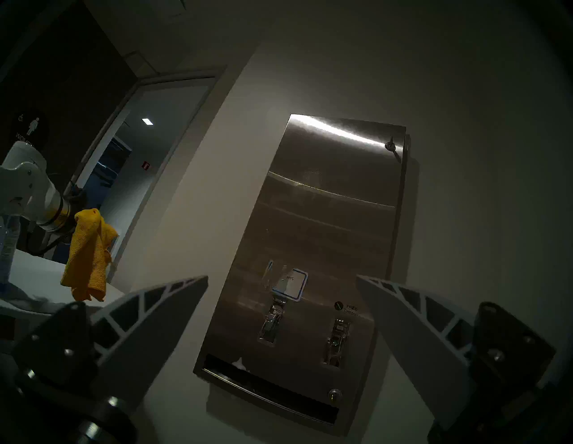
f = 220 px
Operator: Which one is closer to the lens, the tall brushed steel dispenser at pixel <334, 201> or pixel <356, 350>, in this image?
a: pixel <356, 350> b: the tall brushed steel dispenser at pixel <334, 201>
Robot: a
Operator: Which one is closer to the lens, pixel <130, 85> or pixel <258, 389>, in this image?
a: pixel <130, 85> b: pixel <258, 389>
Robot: b
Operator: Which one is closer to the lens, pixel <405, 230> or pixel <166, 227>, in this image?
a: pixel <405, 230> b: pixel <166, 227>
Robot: a
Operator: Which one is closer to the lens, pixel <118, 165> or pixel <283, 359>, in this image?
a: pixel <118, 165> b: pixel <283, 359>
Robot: b
